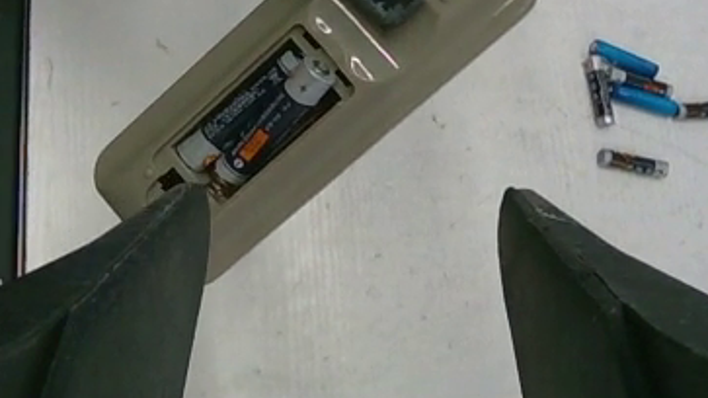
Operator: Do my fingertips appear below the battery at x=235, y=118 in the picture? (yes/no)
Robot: yes
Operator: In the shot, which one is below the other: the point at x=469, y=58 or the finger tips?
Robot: the finger tips
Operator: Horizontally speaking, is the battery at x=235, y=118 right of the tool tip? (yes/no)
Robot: no
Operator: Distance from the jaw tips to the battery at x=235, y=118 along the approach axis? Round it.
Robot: ~0.05m
